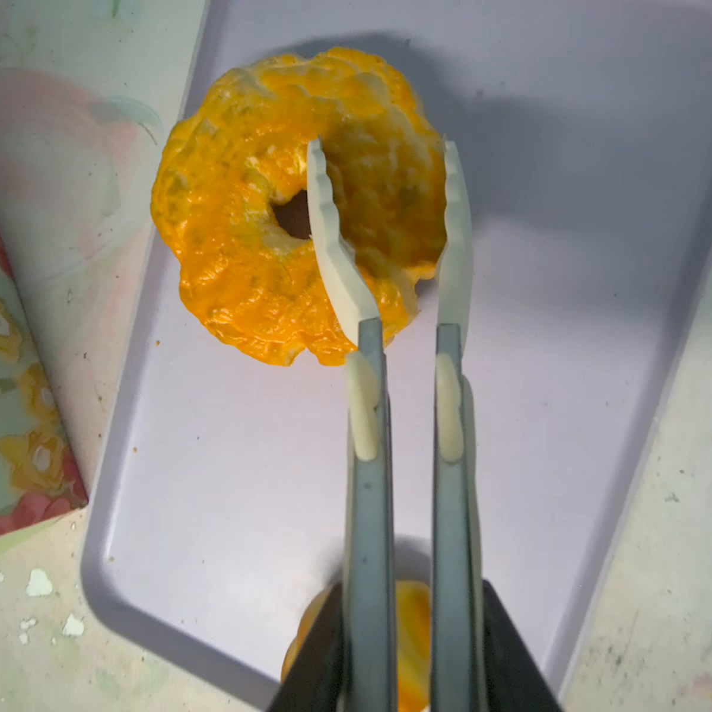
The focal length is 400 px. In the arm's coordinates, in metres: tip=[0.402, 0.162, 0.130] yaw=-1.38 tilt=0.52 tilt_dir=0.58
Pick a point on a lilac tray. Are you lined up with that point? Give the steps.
Lilac tray: at (596, 102)
Spot straight below the gripper: (449, 481)
Error right in the image ≈ 0.069 m
Error up in the image ≈ 0.171 m
Image right, in the arm's axes = (cos(yaw), sin(yaw)) = (cos(-1.38), sin(-1.38)) = (0.190, -0.982)
Image up, in the arm's axes = (-sin(yaw), cos(yaw)) = (0.982, 0.190)
Move = error right × image right + error up × image up = 0.069 × (0.190, -0.982) + 0.171 × (0.982, 0.190) = (0.181, -0.035) m
New position = tip + move = (0.402, 0.162) + (0.181, -0.035) = (0.583, 0.127) m
Distance to move = √(0.181² + (-0.035)²) = 0.184 m
Lined up (within 0.02 m)? 0.184 ≥ 0.02, so no
